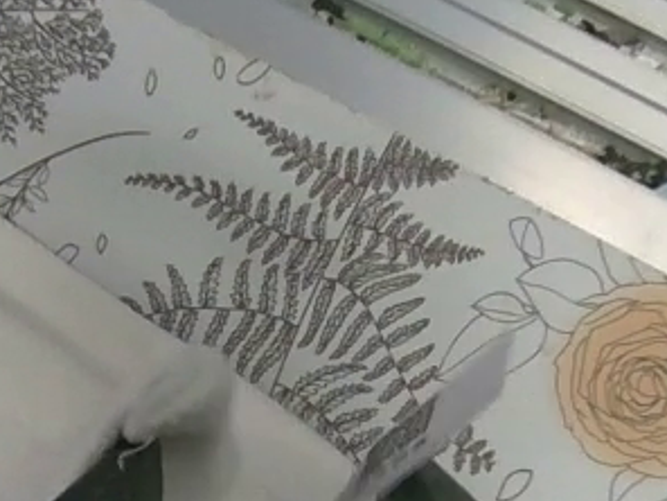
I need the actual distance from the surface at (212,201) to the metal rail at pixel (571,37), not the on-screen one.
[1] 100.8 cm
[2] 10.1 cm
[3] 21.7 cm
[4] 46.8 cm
[2] 10.1 cm
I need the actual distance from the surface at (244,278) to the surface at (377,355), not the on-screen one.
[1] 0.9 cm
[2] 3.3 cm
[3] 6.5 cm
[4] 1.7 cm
[2] 3.3 cm
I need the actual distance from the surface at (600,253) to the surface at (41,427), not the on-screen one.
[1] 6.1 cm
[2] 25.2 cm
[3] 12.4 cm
[3] 12.4 cm
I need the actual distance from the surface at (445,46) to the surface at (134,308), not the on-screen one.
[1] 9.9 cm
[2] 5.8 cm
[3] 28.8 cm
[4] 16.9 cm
[1] 9.9 cm
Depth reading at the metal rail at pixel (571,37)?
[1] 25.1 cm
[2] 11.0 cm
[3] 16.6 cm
[1] 25.1 cm
